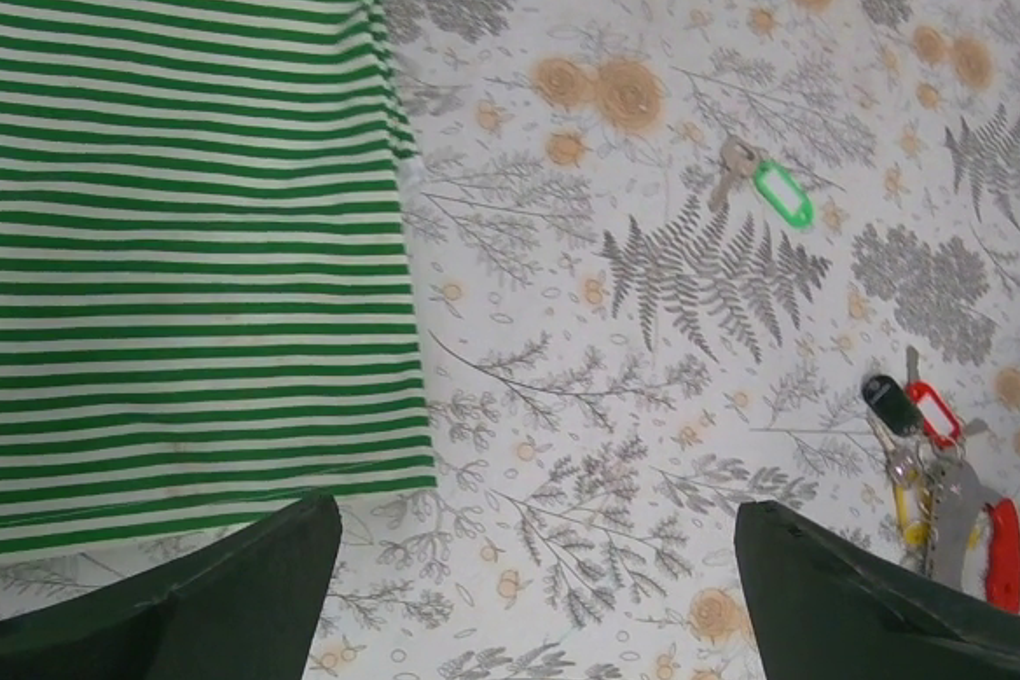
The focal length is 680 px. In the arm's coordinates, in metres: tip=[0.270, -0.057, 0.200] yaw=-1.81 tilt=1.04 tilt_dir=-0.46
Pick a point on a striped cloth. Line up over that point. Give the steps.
Striped cloth: pixel (203, 338)
Going straight down, the gripper lands at: (402, 511)
Error right in the picture ≈ -0.090 m
Error up in the picture ≈ 0.075 m
Picture right, in the arm's axes = (cos(yaw), sin(yaw)) = (cos(-1.81), sin(-1.81)) = (-0.237, -0.972)
Picture up, in the arm's axes = (-sin(yaw), cos(yaw)) = (0.972, -0.237)
Move = error right * picture right + error up * picture up = -0.090 * (-0.237, -0.972) + 0.075 * (0.972, -0.237) = (0.094, 0.070) m
Target = tip + move = (0.270, -0.057) + (0.094, 0.070) = (0.364, 0.013) m
Distance to move = sqrt(0.094^2 + 0.070^2) = 0.117 m
Already lined up (within 0.02 m)? 0.117 >= 0.02, so no
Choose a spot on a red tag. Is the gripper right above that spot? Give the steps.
Red tag: pixel (940, 425)
Going straight down, the gripper lands at: (402, 511)
Error right in the picture ≈ 0.347 m
Error up in the picture ≈ 0.056 m
Picture right, in the arm's axes = (cos(yaw), sin(yaw)) = (cos(-1.81), sin(-1.81)) = (-0.237, -0.972)
Picture up, in the arm's axes = (-sin(yaw), cos(yaw)) = (0.972, -0.237)
Move = error right * picture right + error up * picture up = 0.347 * (-0.237, -0.972) + 0.056 * (0.972, -0.237) = (-0.028, -0.351) m
Target = tip + move = (0.270, -0.057) + (-0.028, -0.351) = (0.242, -0.408) m
Distance to move = sqrt((-0.028)^2 + (-0.351)^2) = 0.352 m
Lined up (within 0.02 m)? 0.352 >= 0.02, so no
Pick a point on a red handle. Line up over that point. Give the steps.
Red handle: pixel (1006, 549)
Going straight down, the gripper lands at: (402, 511)
Error right in the picture ≈ 0.398 m
Error up in the picture ≈ -0.025 m
Picture right, in the arm's axes = (cos(yaw), sin(yaw)) = (cos(-1.81), sin(-1.81)) = (-0.237, -0.972)
Picture up, in the arm's axes = (-sin(yaw), cos(yaw)) = (0.972, -0.237)
Move = error right * picture right + error up * picture up = 0.398 * (-0.237, -0.972) + (-0.025) * (0.972, -0.237) = (-0.119, -0.381) m
Target = tip + move = (0.270, -0.057) + (-0.119, -0.381) = (0.151, -0.438) m
Distance to move = sqrt((-0.119)^2 + (-0.381)^2) = 0.399 m
Already lined up (within 0.02 m)? 0.399 >= 0.02, so no
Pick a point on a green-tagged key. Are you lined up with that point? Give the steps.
Green-tagged key: pixel (774, 180)
Going straight down, the gripper lands at: (402, 511)
Error right in the picture ≈ 0.219 m
Error up in the picture ≈ 0.203 m
Picture right, in the arm's axes = (cos(yaw), sin(yaw)) = (cos(-1.81), sin(-1.81)) = (-0.237, -0.972)
Picture up, in the arm's axes = (-sin(yaw), cos(yaw)) = (0.972, -0.237)
Move = error right * picture right + error up * picture up = 0.219 * (-0.237, -0.972) + 0.203 * (0.972, -0.237) = (0.145, -0.261) m
Target = tip + move = (0.270, -0.057) + (0.145, -0.261) = (0.415, -0.318) m
Distance to move = sqrt(0.145^2 + (-0.261)^2) = 0.299 m
Lined up (within 0.02 m)? 0.299 >= 0.02, so no
